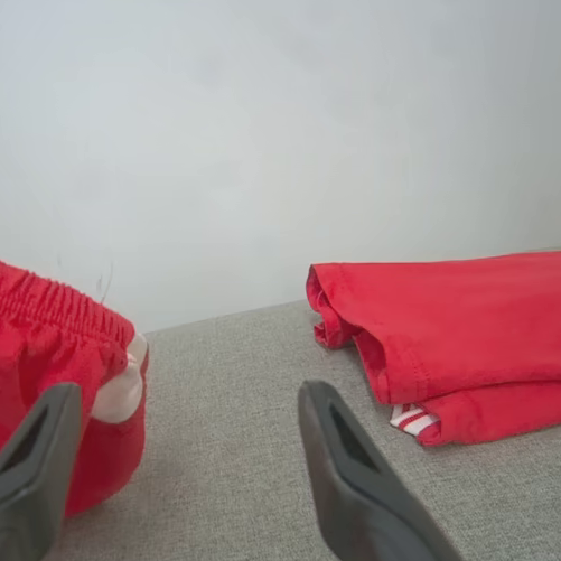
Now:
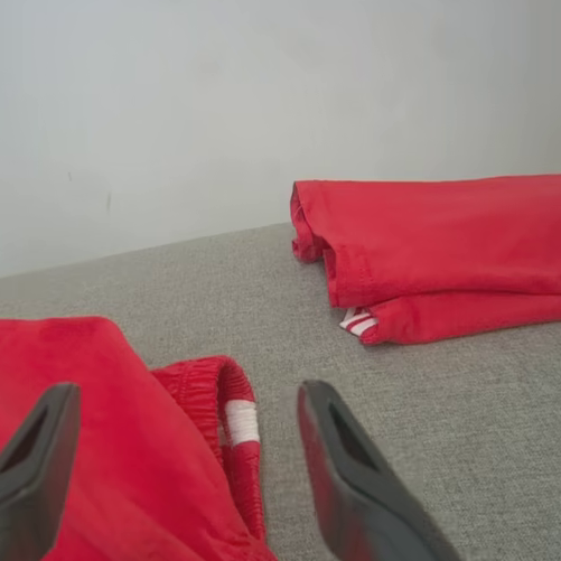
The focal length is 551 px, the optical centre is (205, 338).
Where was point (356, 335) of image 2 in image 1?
[412, 434]
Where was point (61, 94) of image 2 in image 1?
[49, 177]
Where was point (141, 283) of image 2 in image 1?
[152, 377]
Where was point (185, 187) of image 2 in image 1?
[178, 267]
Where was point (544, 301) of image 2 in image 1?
out of view
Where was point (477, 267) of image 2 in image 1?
[535, 355]
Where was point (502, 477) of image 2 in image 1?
out of view
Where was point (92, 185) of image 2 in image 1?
[81, 267]
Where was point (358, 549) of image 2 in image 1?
on the gripper
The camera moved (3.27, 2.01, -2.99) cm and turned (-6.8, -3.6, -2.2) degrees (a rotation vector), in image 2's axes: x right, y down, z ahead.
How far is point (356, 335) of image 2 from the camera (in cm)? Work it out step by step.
Same point in image 1: (412, 434)
Lens distortion: small
Corrected for the turn = (412, 434) rotated by (6.8, 3.6, 2.2) degrees = (447, 378)
Parallax in x = 447 - 356 = 91 px
Pixels from centre = 447 - 205 = 242 px
Depth = (focal length * move right - pixels from centre * move ahead) / parallax = (551 * 3.27 - 242 * (-2.99)) / 91 = (1801.77 - (-723.58)) / 91 = 2525.35 / 91 = 27.8 cm
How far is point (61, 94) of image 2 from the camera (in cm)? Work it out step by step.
Same point in image 1: (49, 177)
Lens distortion: small
Corrected for the turn = (49, 177) rotated by (6.8, 3.6, 2.2) degrees = (88, 101)
Parallax in x = 88 - 61 = 27 px
Pixels from centre = 88 - 205 = -117 px
Depth = (focal length * move right - pixels from centre * move ahead) / parallax = (551 * 3.27 - (-117) * (-2.99)) / 27 = (1801.77 - 349.83) / 27 = 1451.94 / 27 = 53.8 cm
